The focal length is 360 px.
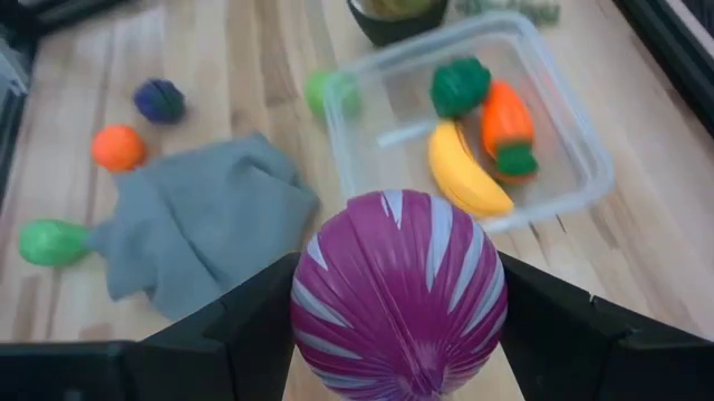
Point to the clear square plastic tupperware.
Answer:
[580, 167]

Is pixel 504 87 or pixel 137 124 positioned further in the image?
pixel 137 124

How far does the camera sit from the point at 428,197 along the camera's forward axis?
0.279 feet

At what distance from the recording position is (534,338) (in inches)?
3.08

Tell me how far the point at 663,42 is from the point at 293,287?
14.85 inches

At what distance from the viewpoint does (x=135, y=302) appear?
0.349 m

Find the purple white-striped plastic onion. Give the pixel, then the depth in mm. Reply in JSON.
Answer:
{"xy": [398, 292], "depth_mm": 71}

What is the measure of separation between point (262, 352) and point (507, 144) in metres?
0.254

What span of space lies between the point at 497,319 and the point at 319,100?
11.70 inches

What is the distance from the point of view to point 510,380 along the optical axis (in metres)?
0.251

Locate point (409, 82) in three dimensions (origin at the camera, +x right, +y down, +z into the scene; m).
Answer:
(0.052, -0.120, 0.363)

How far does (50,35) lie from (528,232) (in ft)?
2.414

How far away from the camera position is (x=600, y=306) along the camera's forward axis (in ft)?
0.225

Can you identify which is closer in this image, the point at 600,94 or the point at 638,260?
the point at 638,260

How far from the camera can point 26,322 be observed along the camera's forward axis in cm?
37.2

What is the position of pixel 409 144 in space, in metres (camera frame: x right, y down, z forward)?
(0.048, -0.054, 0.338)

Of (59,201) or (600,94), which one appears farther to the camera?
(59,201)

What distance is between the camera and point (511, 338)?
0.088 meters

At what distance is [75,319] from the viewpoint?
0.358m
